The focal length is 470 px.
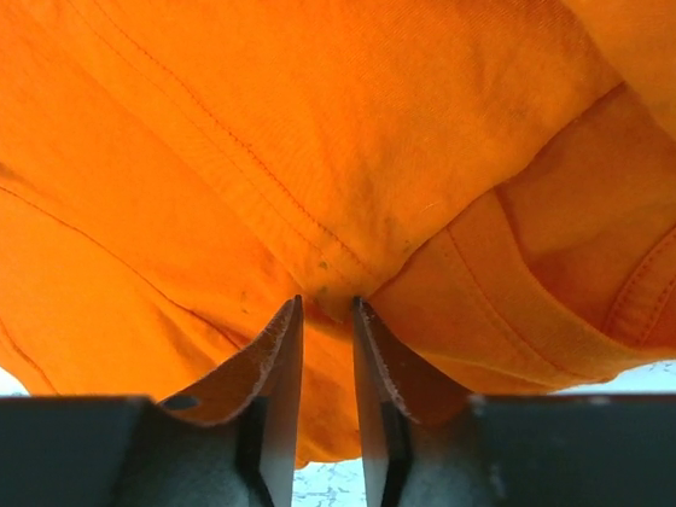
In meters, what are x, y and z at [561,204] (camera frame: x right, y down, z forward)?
(0.057, -0.013, 0.121)

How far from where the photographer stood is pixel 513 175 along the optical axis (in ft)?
0.40

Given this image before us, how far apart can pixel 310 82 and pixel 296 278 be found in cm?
5.9

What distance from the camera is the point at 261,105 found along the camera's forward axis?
0.433ft

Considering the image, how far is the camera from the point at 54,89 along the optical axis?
154mm

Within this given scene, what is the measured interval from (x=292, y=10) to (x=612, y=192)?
3.60 inches

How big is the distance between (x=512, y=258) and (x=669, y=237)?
0.122ft

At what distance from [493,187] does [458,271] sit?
0.084ft

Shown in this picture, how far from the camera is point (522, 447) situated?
0.106 ft

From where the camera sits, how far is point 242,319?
0.18 meters

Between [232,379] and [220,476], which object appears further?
[232,379]

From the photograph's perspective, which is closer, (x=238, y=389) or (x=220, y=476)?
(x=220, y=476)

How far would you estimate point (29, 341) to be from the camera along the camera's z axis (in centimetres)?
23.0

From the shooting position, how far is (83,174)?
168mm

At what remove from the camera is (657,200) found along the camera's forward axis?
0.370 ft

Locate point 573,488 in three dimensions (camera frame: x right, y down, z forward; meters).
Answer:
(0.015, 0.015, 0.031)

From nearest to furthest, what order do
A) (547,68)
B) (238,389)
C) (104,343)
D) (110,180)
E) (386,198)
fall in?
(238,389)
(547,68)
(386,198)
(110,180)
(104,343)

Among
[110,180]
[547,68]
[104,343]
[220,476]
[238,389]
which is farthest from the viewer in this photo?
[104,343]

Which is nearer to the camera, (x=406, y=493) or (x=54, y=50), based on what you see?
(x=406, y=493)

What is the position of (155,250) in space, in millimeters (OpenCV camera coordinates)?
(-68, -1, 174)

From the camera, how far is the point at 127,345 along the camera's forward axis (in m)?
0.21

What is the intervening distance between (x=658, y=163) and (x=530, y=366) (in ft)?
0.20

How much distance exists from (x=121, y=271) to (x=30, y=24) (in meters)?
0.09
